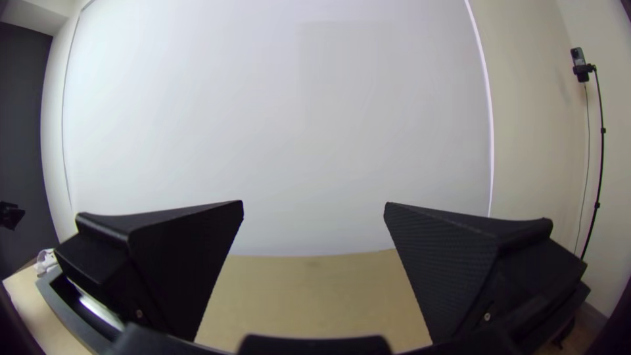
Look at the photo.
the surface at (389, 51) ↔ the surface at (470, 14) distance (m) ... 0.344
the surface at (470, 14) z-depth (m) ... 0.481
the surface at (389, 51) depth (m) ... 0.515
